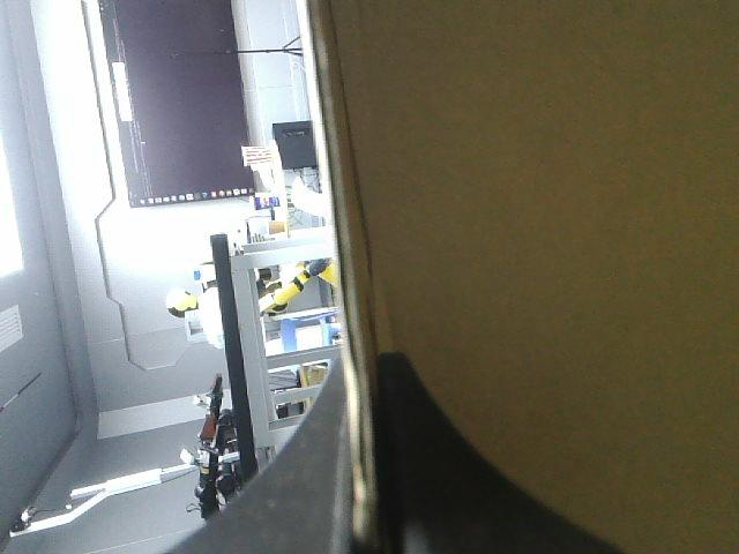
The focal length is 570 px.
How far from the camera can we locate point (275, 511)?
0.067 metres

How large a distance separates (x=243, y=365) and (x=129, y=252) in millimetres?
2454

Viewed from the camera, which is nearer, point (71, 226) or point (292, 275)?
point (292, 275)

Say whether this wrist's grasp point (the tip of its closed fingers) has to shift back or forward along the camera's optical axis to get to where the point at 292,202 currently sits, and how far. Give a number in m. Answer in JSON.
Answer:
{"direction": "forward", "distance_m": 3.957}

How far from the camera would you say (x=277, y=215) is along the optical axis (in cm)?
418.4

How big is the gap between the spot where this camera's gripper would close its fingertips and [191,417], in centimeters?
500.3

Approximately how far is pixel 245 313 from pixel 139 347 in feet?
8.677

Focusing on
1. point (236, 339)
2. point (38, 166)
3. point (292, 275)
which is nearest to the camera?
point (236, 339)

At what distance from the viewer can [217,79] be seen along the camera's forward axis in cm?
428.2

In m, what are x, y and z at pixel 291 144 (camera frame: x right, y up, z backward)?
(-0.529, 0.747, -4.107)

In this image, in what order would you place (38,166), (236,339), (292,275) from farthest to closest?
(38,166)
(292,275)
(236,339)

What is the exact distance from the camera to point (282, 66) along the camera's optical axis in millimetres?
4403

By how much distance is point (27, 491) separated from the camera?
3833 millimetres

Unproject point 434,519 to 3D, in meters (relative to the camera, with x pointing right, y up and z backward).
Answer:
(0.008, -0.030, -0.063)

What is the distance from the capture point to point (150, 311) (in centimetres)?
449.8

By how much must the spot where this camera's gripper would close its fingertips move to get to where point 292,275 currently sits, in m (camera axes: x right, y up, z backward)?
(-0.422, -0.125, -3.190)

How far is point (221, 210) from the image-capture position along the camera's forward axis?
446.1 cm

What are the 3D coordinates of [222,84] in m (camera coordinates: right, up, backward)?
(-1.070, 1.229, -4.297)

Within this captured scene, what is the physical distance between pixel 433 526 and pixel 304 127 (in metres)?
4.193

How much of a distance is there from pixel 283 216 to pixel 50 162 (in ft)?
5.768

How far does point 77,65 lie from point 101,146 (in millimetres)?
581

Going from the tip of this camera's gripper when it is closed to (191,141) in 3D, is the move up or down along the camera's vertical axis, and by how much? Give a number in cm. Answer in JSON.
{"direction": "up", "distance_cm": 83.9}

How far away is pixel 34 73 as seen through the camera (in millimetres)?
4079

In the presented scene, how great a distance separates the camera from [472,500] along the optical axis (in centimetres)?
6.8

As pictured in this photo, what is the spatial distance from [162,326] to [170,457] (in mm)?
1000

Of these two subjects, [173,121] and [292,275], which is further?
[173,121]

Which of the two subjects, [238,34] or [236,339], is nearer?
[236,339]
